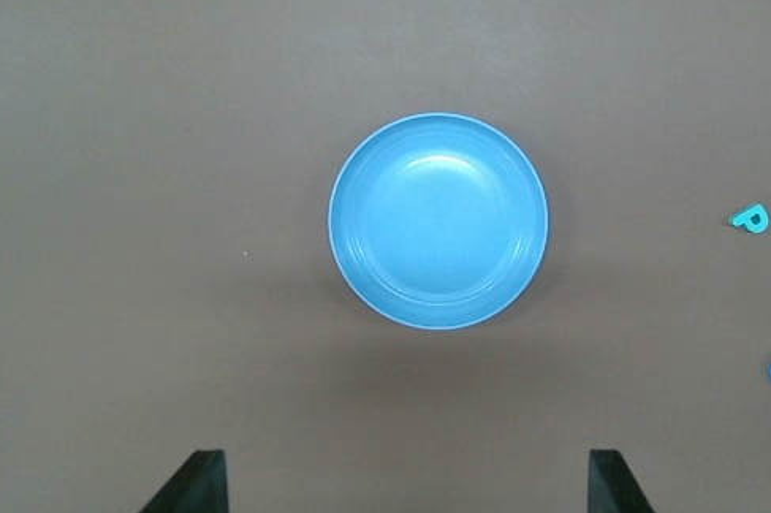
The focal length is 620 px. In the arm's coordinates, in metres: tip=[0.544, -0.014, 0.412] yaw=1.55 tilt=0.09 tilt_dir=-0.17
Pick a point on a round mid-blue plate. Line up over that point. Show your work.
Round mid-blue plate: at (437, 217)
Going straight down, the gripper lands at: (443, 221)
Error right in the picture ≈ -0.005 m
Error up in the picture ≈ 0.004 m
Picture right, in the arm's axes = (cos(yaw), sin(yaw)) = (cos(1.55), sin(1.55)) = (0.021, 1.000)
Picture up, in the arm's axes = (-sin(yaw), cos(yaw)) = (-1.000, 0.021)
Move = error right * picture right + error up * picture up = -0.005 * (0.021, 1.000) + 0.004 * (-1.000, 0.021) = (-0.004, -0.005) m
New position = tip + move = (0.544, -0.014) + (-0.004, -0.005) = (0.540, -0.019) m
Length of the move = sqrt((-0.004)^2 + (-0.005)^2) = 0.006 m
Lined up before moving (within 0.02 m)? 0.006 < 0.02, so yes
